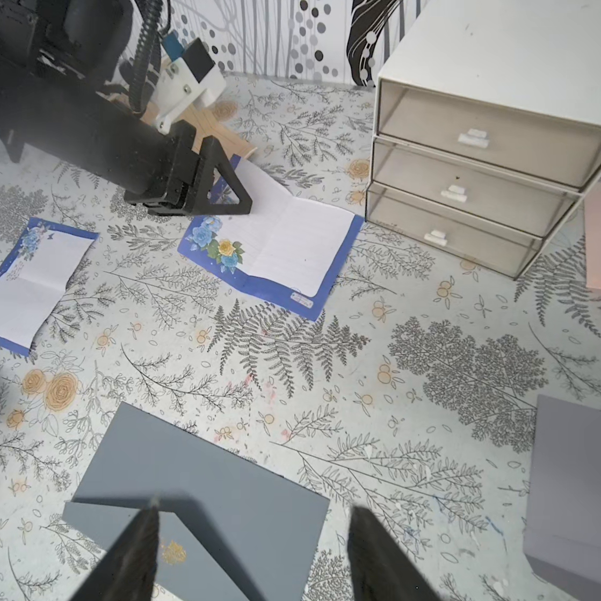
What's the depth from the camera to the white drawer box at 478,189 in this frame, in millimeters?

282 mm

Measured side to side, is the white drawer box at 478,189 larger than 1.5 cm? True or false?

true

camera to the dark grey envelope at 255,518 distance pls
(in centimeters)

30.0 cm

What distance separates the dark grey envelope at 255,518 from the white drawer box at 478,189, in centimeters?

30.4 cm

